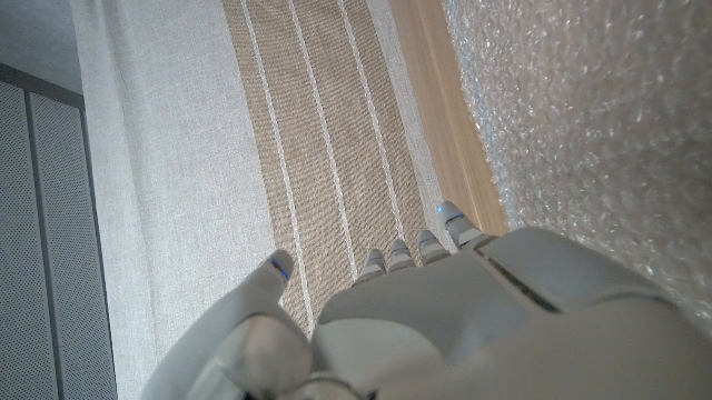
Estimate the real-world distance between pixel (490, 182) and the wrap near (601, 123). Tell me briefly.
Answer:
The distance is about 5.8 in.
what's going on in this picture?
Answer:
a grey robot hand is reaching over a striped cloth on a wooden surface, with a sheet of bubble wrap off to the right.
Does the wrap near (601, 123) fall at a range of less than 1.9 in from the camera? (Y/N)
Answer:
N.
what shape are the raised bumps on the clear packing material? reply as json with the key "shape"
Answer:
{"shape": "round"}
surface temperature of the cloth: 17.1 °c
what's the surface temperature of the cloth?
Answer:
17.1 °c
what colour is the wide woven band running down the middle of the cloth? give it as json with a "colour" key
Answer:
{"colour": "tan"}
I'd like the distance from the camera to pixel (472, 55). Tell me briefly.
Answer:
It's about 8.5 in away.
